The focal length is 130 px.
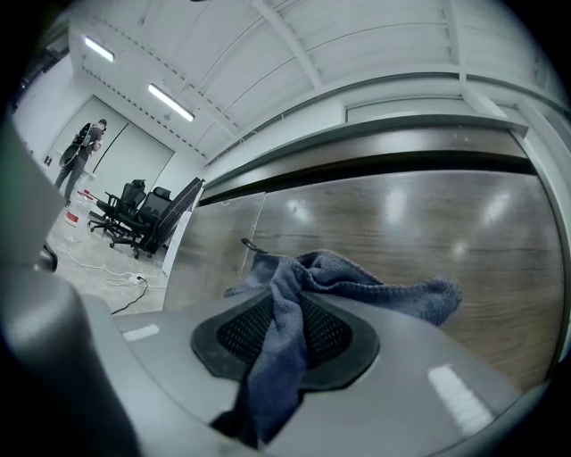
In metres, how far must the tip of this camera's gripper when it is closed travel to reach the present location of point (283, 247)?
0.050

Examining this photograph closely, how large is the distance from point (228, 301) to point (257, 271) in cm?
5.5

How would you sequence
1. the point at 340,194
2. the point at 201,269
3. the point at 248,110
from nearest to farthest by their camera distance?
the point at 340,194 < the point at 201,269 < the point at 248,110

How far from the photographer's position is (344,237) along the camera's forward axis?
113 millimetres

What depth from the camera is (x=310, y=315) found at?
8.9 cm

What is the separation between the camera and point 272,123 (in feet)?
6.247

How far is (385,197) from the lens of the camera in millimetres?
105

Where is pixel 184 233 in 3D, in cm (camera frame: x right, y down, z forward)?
(-36.5, 2.1, 39.4)

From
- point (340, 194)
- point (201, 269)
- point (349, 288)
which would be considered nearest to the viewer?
point (349, 288)

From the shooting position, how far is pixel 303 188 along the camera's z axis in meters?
0.165

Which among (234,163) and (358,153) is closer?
(358,153)

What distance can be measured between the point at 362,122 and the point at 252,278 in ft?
0.761

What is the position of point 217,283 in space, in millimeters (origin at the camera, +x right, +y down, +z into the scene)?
(-117, 90, 192)

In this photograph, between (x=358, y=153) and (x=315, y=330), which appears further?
(x=358, y=153)

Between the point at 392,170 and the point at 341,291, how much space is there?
128 millimetres

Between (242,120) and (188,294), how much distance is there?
2.922m

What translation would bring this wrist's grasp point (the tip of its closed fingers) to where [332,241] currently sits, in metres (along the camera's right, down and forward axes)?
(0.046, -0.040, 0.012)

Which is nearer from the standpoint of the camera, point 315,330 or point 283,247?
point 315,330

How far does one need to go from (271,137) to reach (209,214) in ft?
5.862

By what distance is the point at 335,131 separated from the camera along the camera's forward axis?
0.530ft

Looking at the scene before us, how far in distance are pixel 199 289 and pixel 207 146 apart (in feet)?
12.773

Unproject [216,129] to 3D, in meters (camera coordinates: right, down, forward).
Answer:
(-1.560, -2.067, 2.270)

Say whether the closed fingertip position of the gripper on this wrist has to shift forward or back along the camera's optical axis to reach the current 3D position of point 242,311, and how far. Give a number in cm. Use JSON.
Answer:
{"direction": "back", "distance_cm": 3.7}

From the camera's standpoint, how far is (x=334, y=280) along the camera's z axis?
98 millimetres

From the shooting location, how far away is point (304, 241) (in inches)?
5.33

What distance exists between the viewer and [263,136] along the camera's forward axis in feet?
6.047

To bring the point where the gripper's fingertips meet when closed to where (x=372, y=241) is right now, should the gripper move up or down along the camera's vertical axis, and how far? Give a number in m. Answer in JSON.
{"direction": "up", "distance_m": 0.042}
